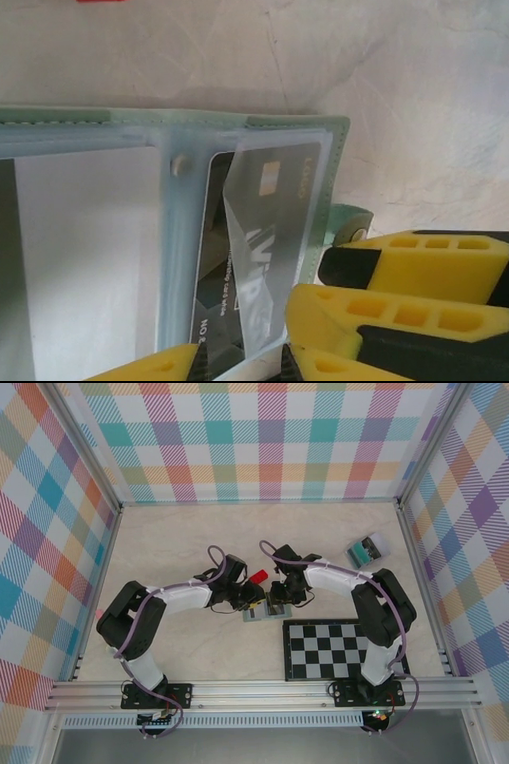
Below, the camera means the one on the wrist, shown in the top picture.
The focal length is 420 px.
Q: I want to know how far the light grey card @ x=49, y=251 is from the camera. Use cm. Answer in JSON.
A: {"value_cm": 10.2}
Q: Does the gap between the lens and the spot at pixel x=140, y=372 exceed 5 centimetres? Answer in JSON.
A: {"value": true}
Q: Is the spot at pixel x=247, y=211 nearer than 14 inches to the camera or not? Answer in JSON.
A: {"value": true}
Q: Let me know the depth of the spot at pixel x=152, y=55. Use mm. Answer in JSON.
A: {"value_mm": 109}
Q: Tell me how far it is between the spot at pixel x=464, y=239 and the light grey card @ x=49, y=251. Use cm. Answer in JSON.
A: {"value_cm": 13.9}
